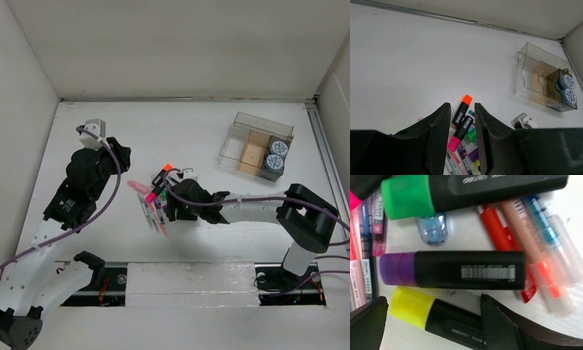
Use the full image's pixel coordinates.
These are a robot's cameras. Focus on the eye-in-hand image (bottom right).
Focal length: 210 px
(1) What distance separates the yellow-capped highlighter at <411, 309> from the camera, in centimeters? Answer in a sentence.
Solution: Relative to the camera, the yellow-capped highlighter at <411, 309> sits at a depth of 15.5cm.
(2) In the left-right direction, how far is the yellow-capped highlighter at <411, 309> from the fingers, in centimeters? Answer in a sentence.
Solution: The TCP must translate sideways to align with the yellow-capped highlighter at <411, 309>, by 1.7cm to the left.
